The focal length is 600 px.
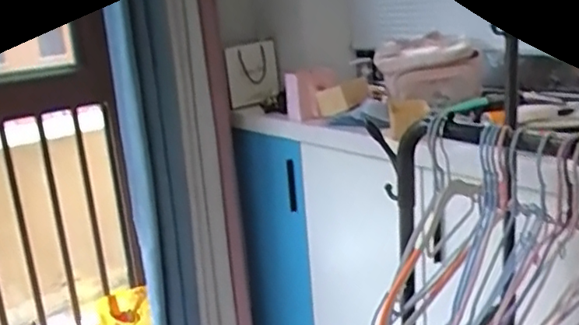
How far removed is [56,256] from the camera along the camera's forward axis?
2358 mm

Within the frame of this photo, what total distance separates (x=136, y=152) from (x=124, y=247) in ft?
2.335

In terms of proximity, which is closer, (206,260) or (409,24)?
(409,24)

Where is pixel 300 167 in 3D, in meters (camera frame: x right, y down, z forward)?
(0.031, 0.014, 1.637)

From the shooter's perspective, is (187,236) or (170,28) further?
(187,236)

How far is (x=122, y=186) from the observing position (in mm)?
1835

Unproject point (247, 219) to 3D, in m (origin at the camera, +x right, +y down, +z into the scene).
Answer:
(-0.128, 0.175, 1.836)

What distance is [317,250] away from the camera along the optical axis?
5.637 ft

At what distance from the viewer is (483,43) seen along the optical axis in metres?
1.521

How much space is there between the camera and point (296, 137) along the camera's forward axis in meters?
1.587

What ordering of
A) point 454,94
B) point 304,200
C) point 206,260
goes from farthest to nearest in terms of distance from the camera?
point 206,260, point 304,200, point 454,94

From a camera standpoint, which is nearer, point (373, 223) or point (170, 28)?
point (170, 28)

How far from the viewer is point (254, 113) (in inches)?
68.89

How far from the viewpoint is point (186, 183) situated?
170.0 centimetres

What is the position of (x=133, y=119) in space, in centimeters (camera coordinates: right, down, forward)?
(-40.8, -11.3, 156.6)

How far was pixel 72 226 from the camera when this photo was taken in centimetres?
191.8

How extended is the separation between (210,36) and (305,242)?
0.632m

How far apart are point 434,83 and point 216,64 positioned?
60.1 centimetres

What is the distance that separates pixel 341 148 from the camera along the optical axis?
5.158ft

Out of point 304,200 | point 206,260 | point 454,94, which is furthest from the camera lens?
point 206,260

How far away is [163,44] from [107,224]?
31.72 inches

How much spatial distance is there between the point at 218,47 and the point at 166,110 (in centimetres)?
22.0

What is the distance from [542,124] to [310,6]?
79.9cm
